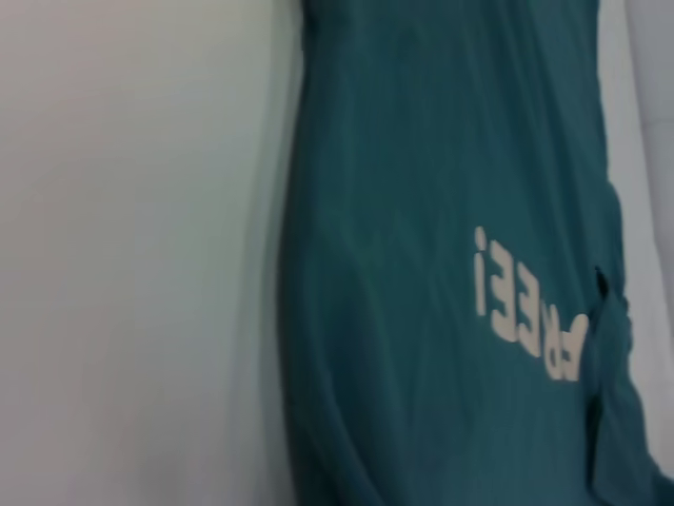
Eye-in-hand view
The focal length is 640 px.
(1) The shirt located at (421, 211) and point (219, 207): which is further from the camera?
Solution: The shirt located at (421, 211).
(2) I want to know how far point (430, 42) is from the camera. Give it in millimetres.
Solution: 328 mm.
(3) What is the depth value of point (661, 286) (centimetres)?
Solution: 85.5 cm.
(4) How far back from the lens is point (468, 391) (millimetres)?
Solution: 293 mm.
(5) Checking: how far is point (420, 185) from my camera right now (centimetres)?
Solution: 29.0 cm.
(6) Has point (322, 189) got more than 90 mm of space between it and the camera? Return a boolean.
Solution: True
